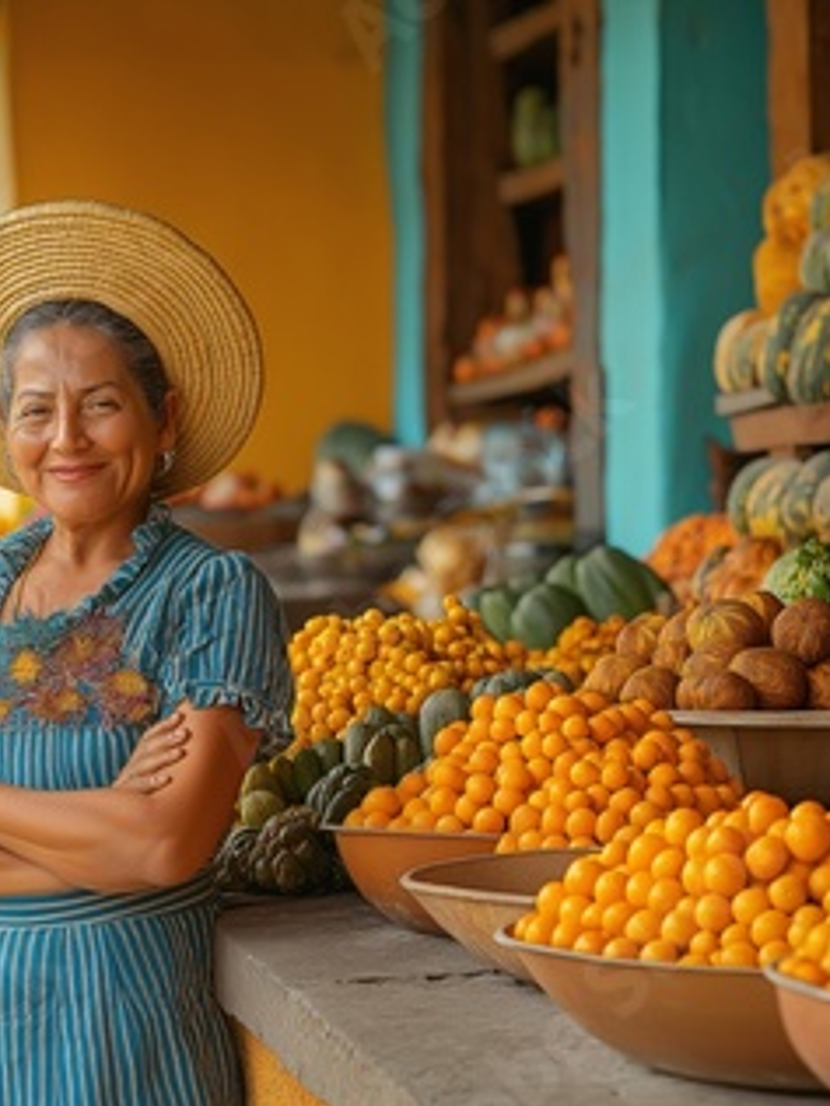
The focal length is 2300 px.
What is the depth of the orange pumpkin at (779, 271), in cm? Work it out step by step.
Opposite edges: (770, 236), (770, 314)
Real size: about 18.6 cm
Size in the image = 314 - 236 = 78 px
Distance from the camera = focal length * real size / size in the image = 2300 * 18.6 / 78 = 548.5 cm
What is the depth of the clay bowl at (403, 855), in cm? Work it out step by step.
Opposite edges: (330, 833), (496, 844)
Real size: about 22.5 cm
Size in the image = sqrt((496 - 330)^2 + (844 - 833)^2) = 166 px
Distance from the camera = focal length * real size / size in the image = 2300 * 22.5 / 166 = 311.7 cm
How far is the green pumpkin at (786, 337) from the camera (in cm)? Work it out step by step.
Opposite edges: (819, 291), (776, 401)
Real size: about 26.0 cm
Size in the image = sqrt((819 - 776)^2 + (401 - 291)^2) = 118 px
Distance from the camera = focal length * real size / size in the image = 2300 * 26.0 / 118 = 506.8 cm
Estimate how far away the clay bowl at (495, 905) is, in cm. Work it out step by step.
Opposite edges: (402, 876), (563, 875)
Real size: about 19.6 cm
Size in the image = sqrt((563 - 402)^2 + (876 - 875)^2) = 161 px
Distance from the camera = focal length * real size / size in the image = 2300 * 19.6 / 161 = 280.0 cm
